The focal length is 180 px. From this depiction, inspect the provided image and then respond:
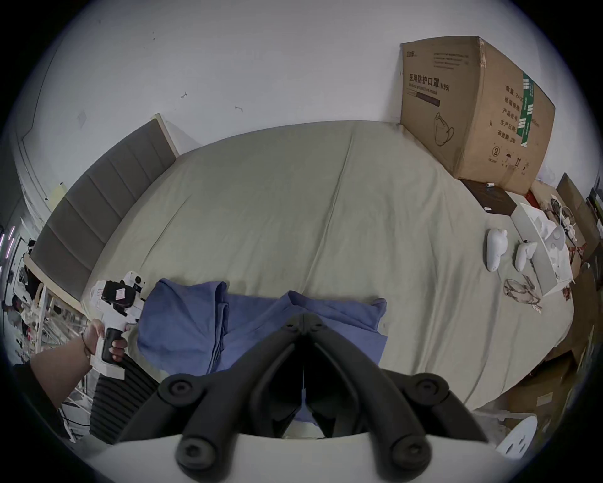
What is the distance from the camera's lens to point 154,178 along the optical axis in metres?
0.831

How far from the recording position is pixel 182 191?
587mm

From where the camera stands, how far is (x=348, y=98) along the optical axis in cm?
73.6

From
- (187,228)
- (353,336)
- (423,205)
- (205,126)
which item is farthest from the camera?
(205,126)

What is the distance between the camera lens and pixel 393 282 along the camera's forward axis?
0.867 feet

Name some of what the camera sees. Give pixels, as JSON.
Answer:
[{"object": "grey headboard", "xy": [97, 212]}]

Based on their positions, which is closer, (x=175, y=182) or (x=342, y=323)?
(x=342, y=323)

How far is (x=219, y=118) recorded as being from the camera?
850 mm

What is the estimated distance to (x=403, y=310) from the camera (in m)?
0.235

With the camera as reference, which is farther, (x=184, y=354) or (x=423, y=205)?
(x=423, y=205)

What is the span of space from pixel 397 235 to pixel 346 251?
11.0 centimetres

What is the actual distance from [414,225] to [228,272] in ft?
1.287

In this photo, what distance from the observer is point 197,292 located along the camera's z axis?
0.292 meters

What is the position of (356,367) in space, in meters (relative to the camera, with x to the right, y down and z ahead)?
(0.020, 0.046, 0.053)

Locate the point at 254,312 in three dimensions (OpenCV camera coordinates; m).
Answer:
(-0.074, 0.110, 0.258)

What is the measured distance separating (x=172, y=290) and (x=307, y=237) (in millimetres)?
298

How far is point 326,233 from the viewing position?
34.5 centimetres

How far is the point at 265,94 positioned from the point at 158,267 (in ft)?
3.180
